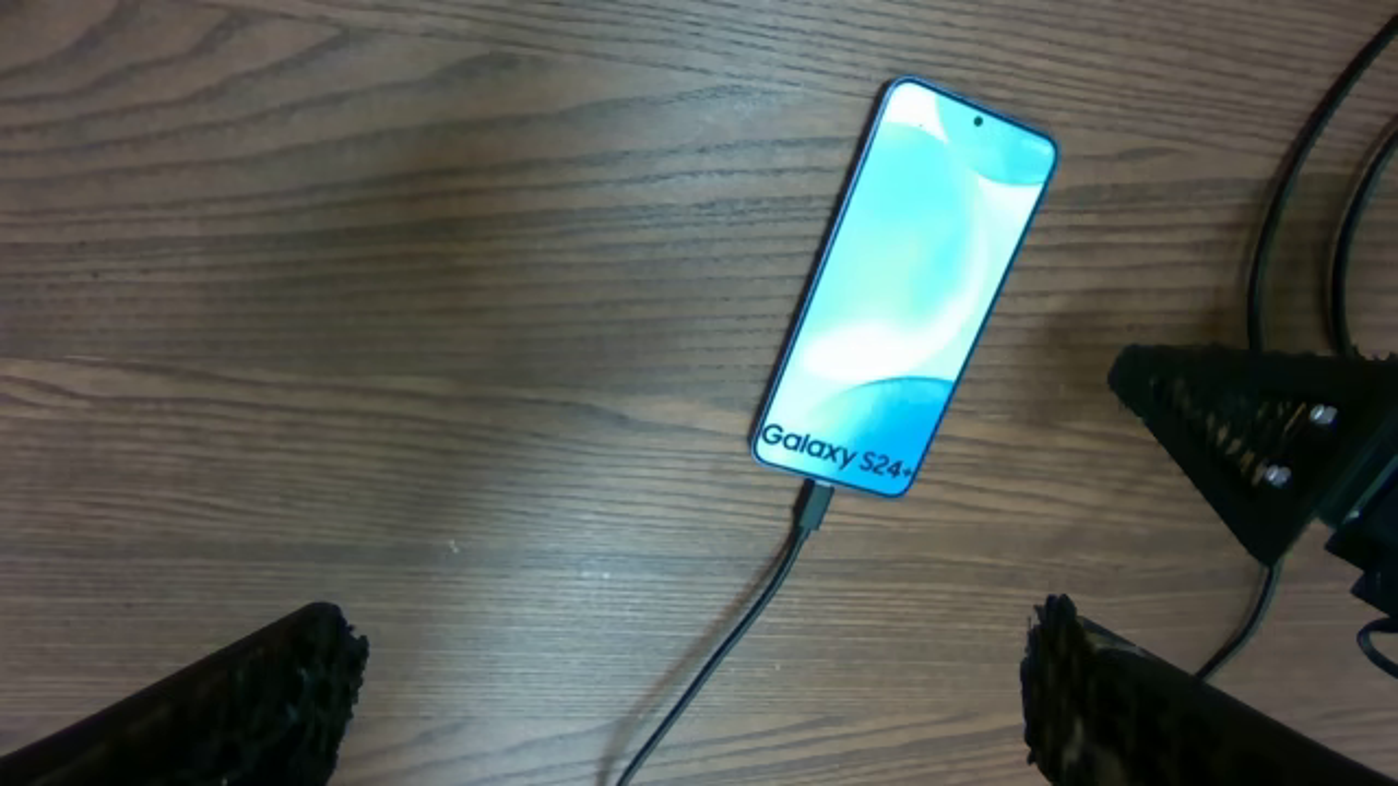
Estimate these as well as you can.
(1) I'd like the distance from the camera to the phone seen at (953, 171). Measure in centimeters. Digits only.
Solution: 27.4
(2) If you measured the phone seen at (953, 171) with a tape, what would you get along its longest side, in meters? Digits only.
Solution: 0.161
